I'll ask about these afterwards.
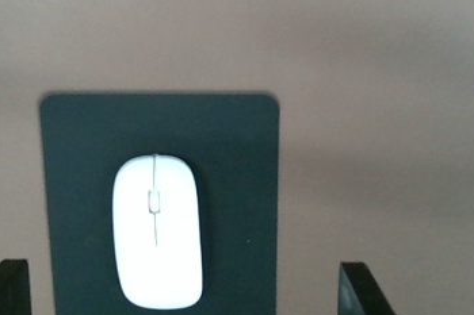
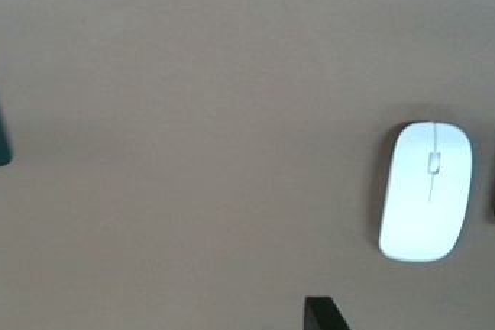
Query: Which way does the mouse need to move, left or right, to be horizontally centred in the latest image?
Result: left
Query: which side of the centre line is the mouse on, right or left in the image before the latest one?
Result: left
